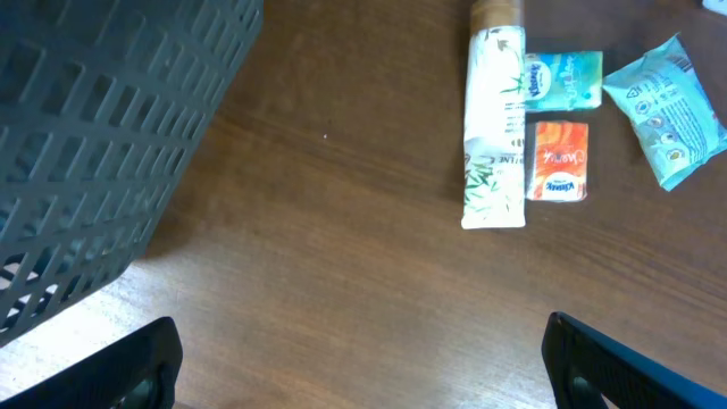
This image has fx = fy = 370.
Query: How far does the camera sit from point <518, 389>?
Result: 391 mm.
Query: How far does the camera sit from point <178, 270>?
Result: 388 mm.
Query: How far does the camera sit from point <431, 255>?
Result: 384 mm.
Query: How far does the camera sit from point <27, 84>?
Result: 151 mm.
